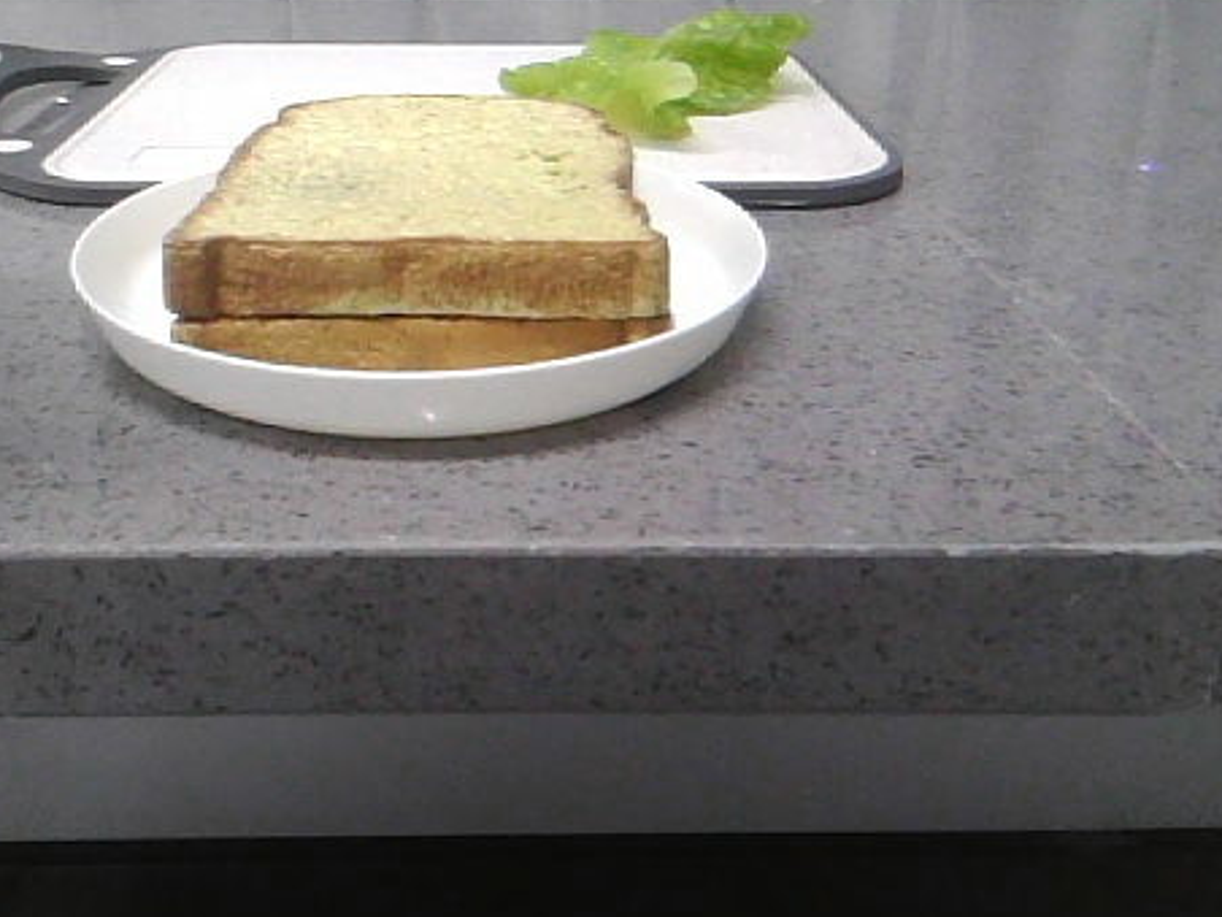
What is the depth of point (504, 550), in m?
0.260
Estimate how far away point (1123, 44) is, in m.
0.875
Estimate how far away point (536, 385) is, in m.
0.283
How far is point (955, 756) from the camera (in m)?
0.304
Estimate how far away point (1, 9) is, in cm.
86.2
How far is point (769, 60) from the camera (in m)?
0.538
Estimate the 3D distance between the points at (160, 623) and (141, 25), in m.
0.663
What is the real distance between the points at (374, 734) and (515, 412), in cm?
8.0
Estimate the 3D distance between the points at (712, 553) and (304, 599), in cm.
8.1
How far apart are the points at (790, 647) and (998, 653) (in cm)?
4.2
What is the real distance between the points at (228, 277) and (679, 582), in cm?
12.3
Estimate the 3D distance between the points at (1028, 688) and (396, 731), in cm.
13.5
